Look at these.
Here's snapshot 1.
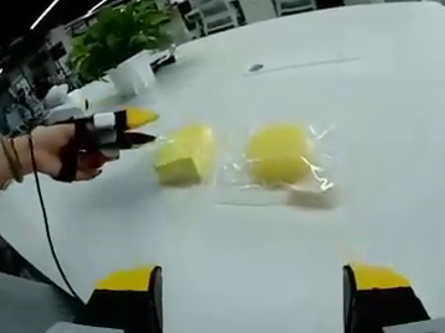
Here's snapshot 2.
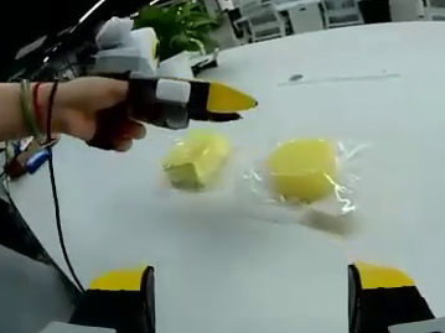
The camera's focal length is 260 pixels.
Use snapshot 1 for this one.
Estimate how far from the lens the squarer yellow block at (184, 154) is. Around 37.2 centimeters.
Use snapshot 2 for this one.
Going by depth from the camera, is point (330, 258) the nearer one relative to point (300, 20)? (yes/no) Yes.
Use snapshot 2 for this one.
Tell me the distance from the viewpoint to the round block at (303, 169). Around 26.8 centimeters.
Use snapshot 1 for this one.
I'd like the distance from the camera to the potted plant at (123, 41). Around 70.5 centimeters.
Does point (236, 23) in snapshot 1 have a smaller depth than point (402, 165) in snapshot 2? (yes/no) No.
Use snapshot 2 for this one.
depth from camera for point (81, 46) Around 520.5 centimeters.
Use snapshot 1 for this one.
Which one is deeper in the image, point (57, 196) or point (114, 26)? Point (114, 26).
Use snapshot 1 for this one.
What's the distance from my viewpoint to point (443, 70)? Around 33.5 centimeters.
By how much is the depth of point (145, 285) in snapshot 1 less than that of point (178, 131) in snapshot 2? 50.0 centimeters.
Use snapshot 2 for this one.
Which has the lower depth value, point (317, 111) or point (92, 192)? Point (317, 111).
